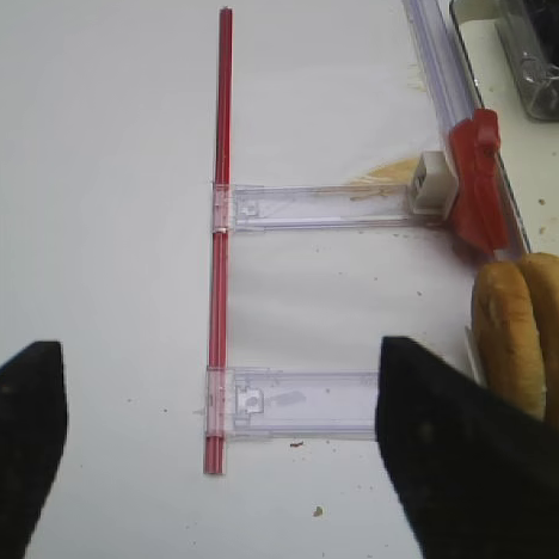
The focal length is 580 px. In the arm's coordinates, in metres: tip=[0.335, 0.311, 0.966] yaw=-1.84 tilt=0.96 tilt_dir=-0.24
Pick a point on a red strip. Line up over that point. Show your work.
Red strip: at (217, 337)
Where the gripper would land: (234, 531)
Gap right in the picture ~ -0.007 m
Gap up in the picture ~ 0.106 m
Picture right, in the arm's axes = (cos(yaw), sin(yaw)) = (cos(-1.84), sin(-1.84)) = (-0.266, -0.964)
Picture up, in the arm's axes = (-sin(yaw), cos(yaw)) = (0.964, -0.266)
Move = gap right * picture right + gap up * picture up = -0.007 * (-0.266, -0.964) + 0.106 * (0.964, -0.266) = (0.104, -0.021) m
Target = tip + move = (0.335, 0.311) + (0.104, -0.021) = (0.439, 0.290) m
Length of the move = sqrt(0.104**2 + (-0.021)**2) = 0.106 m
Lined up already (within 0.02 m)? 0.106 >= 0.02, so no
